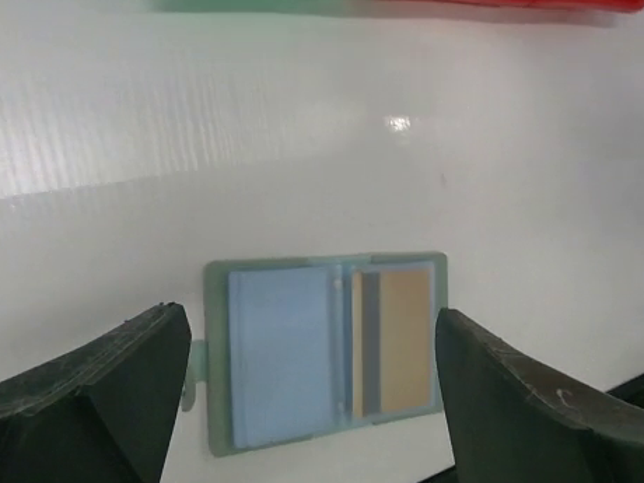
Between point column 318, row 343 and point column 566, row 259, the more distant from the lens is point column 566, row 259.
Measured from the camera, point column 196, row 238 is 0.286 m away.
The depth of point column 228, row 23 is 0.297 m.
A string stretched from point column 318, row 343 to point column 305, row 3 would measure 0.196 m.
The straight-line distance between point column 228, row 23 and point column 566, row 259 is 0.295 m.
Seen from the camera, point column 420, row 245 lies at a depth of 0.351 m.
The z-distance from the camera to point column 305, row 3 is 0.318 m.
